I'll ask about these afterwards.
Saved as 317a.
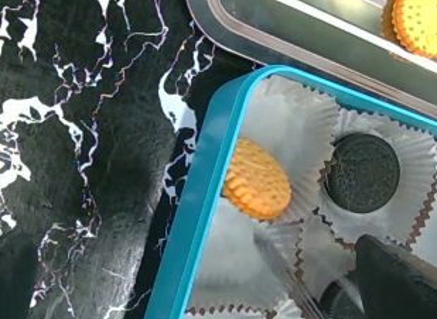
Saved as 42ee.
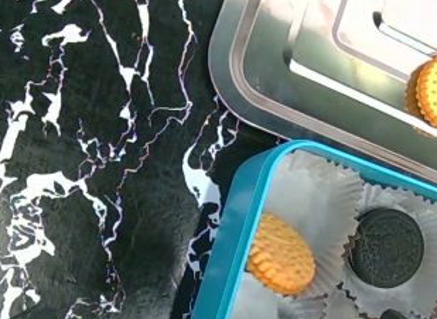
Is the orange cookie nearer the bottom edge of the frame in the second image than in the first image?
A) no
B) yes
B)
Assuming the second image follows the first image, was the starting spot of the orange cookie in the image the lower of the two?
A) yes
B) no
B)
